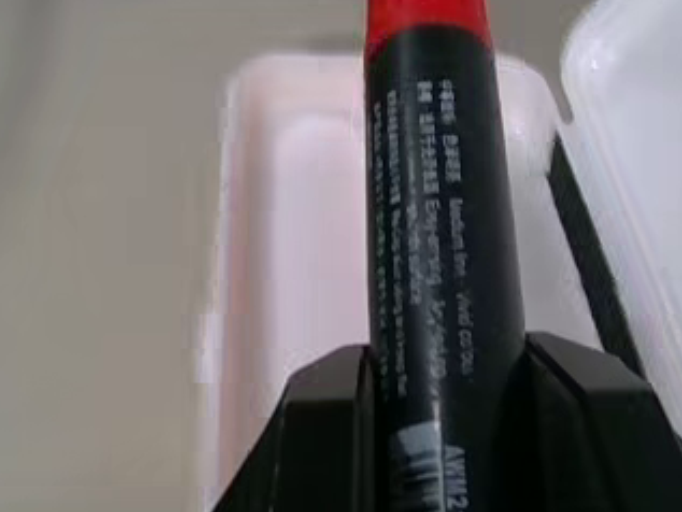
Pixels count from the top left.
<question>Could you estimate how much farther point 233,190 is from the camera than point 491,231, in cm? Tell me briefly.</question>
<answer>From the camera, point 233,190 is more distant than point 491,231 by 13.3 cm.</answer>
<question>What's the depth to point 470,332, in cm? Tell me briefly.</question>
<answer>Point 470,332 sits 8.6 cm from the camera.</answer>
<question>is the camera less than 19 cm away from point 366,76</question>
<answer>Yes</answer>
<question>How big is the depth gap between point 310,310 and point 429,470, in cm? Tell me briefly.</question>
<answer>The range offset of point 310,310 beyond point 429,470 is 12.8 cm.</answer>
